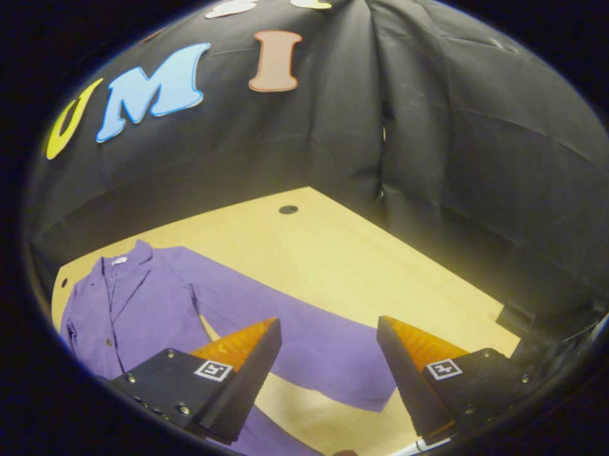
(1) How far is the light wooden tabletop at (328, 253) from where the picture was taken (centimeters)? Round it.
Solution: 36
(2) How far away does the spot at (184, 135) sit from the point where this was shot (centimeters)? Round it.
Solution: 42
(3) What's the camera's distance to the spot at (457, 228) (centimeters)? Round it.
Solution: 45
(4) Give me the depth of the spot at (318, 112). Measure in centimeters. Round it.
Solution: 53
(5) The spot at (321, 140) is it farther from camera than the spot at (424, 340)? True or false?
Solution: True
